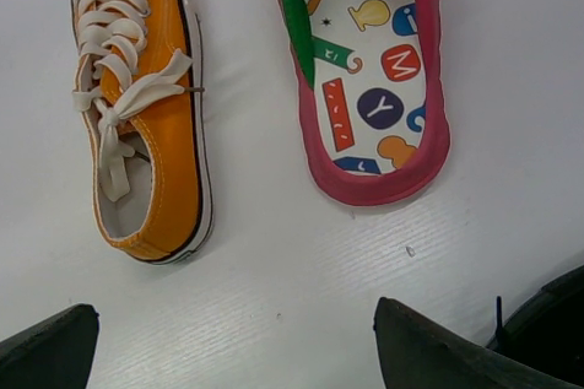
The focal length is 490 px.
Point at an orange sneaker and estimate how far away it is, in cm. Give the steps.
Position in the image: (141, 136)
Opposite edges: (77, 111), (201, 102)
Size in pixels = √((201 − 77)² + (111 − 102)²) = 124 px
Real size ≈ 8.1 cm
Distance = focal length × real size ÷ size in pixels = 490 × 8.1 ÷ 124 = 32.0 cm
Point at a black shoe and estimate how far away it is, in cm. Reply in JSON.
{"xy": [580, 345], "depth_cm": 24.1}
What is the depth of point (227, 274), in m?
0.324
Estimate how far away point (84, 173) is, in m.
0.359
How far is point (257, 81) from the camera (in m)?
0.338
